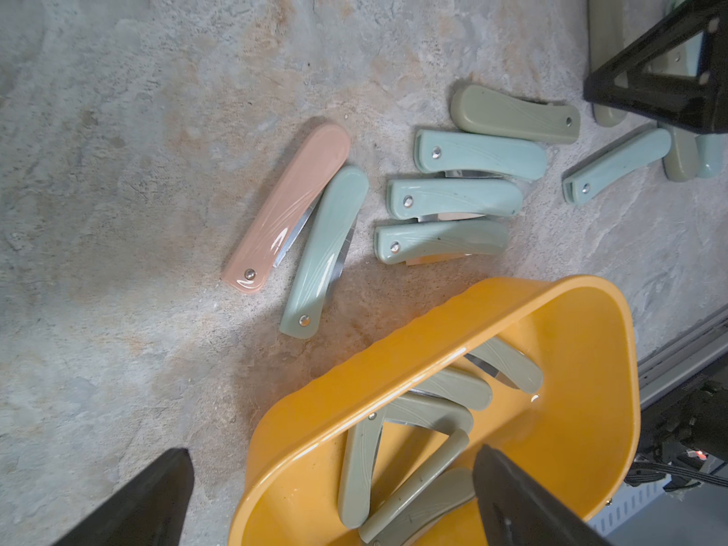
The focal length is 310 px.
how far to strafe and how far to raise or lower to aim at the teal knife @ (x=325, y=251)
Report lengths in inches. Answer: It needs 0.2 inches to the left and 1.0 inches up.
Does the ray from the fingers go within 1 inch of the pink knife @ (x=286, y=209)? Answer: No
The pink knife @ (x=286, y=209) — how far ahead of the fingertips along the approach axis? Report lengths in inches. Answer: Roughly 3.7 inches ahead of the tips.
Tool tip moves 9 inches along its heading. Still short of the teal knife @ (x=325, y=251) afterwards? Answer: No
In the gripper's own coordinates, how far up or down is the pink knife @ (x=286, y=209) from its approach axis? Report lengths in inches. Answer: The gripper's vertical error to the pink knife @ (x=286, y=209), expressed in its own frame, is 2.0 inches up.
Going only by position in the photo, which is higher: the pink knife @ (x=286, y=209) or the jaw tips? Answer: In the photo, the pink knife @ (x=286, y=209) appears higher than the jaw tips.
